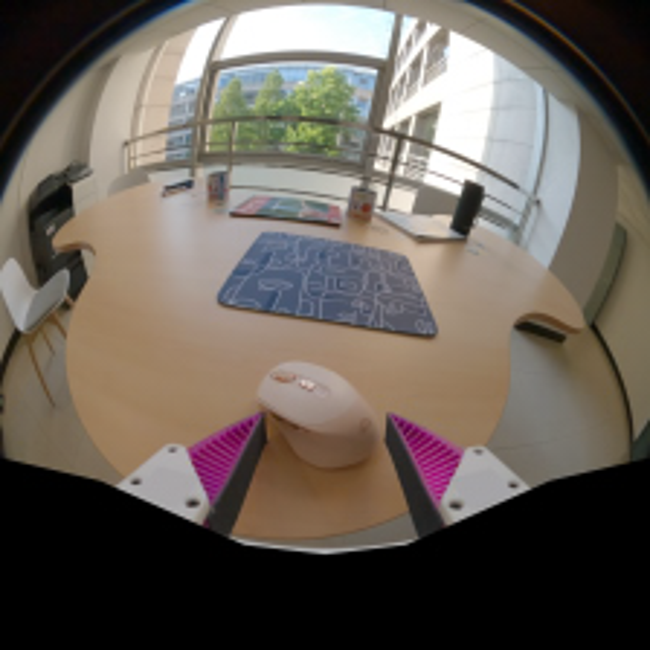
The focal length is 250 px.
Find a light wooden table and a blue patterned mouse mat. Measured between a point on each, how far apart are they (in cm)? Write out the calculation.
Light wooden table: pixel (146, 335), depth ~ 24.6 cm
Blue patterned mouse mat: pixel (326, 282), depth ~ 37.3 cm
Gap in the image plane ~ 22.6 cm
Depth gap = 37.3 - 24.6 = 12.7 cm
Distance = sqrt(gap in the image plane**2 + depth gap**2) = sqrt(22.6**2 + 12.7**2) = 25.9 cm
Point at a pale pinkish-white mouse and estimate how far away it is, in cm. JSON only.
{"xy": [320, 410], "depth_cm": 17.8}
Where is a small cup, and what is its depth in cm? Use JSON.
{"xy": [361, 201], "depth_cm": 60.5}
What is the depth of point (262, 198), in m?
0.678
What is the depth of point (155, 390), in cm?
19.9
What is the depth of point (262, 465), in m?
0.173
